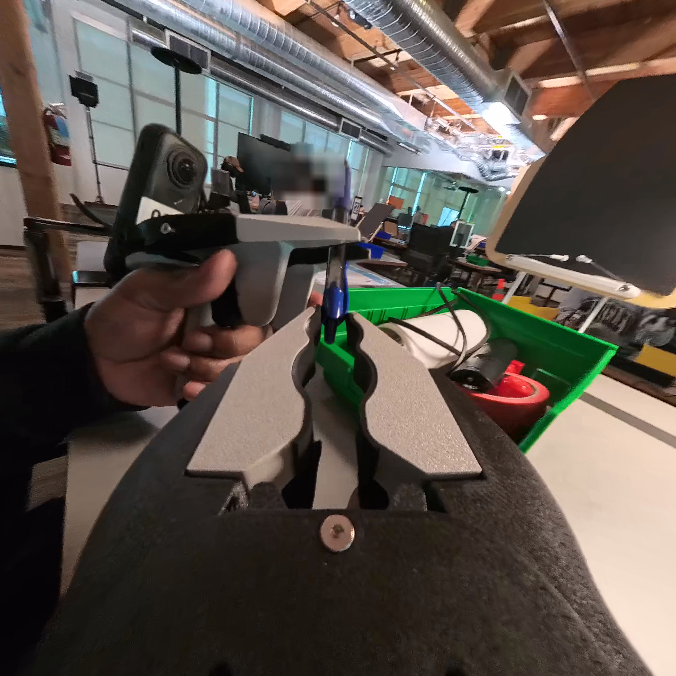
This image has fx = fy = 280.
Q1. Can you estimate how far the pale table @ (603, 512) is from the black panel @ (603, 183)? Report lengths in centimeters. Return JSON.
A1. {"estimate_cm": 56.3}

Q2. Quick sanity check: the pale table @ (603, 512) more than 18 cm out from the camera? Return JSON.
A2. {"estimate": true}

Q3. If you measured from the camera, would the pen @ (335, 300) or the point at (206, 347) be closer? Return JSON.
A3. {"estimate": "pen @ (335, 300)"}

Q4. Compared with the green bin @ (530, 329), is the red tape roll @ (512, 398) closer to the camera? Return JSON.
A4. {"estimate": true}

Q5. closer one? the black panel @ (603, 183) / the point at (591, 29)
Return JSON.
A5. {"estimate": "black panel @ (603, 183)"}

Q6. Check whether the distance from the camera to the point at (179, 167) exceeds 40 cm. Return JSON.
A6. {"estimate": false}

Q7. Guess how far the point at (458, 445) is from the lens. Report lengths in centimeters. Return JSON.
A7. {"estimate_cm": 7.1}

